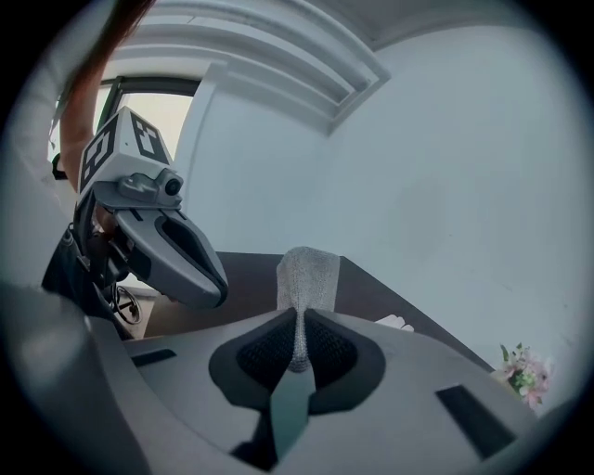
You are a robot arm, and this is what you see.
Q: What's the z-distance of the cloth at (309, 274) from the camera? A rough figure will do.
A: 13 centimetres
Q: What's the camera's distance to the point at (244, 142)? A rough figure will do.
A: 83 centimetres
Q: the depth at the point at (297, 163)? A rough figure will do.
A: 105 centimetres
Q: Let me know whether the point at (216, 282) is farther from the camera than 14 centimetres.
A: no
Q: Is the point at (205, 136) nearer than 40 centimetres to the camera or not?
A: no
